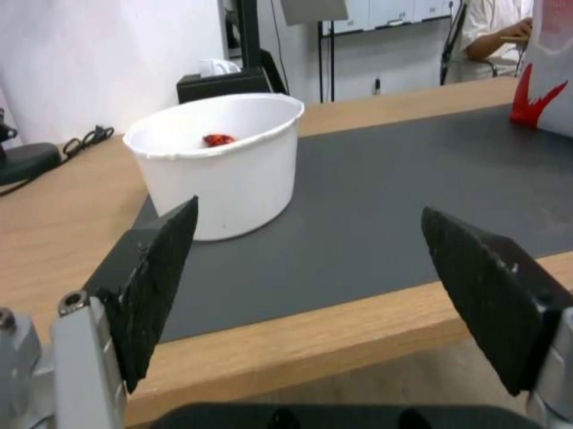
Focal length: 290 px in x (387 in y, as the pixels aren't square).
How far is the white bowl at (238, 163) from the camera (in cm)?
33.0
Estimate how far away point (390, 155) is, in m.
0.494
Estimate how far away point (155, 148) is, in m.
0.398
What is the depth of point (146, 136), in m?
0.389
